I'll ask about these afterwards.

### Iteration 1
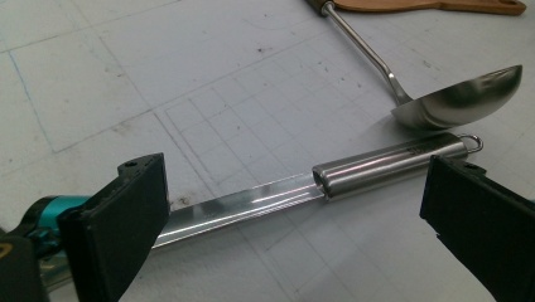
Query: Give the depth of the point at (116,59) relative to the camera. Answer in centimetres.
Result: In this image, the depth of the point at (116,59) is roughly 22.2 centimetres.
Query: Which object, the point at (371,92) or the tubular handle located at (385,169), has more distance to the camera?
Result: In terms of distance to the camera, between the point at (371,92) and the tubular handle located at (385,169) the larger belongs to the point at (371,92).

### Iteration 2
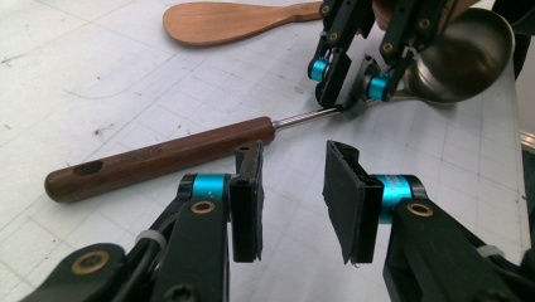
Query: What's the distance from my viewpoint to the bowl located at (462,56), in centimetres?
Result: The distance between the lens and the bowl located at (462,56) is 20.9 centimetres.
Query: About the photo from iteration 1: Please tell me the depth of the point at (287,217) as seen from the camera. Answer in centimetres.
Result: From where the picture was taken, the point at (287,217) is about 15.3 centimetres away.
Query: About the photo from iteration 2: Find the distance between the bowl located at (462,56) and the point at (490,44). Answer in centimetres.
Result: The direct distance between the bowl located at (462,56) and the point at (490,44) works out to 1.7 centimetres.
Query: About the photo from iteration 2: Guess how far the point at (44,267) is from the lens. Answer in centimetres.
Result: Along the camera's viewing axis, the point at (44,267) is 12.8 centimetres out.
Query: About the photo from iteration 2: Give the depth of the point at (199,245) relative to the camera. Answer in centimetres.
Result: The depth of the point at (199,245) is 5.6 centimetres.
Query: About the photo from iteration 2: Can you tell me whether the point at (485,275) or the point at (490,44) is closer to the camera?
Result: Between the point at (485,275) and the point at (490,44), the lens is nearest to the point at (485,275).
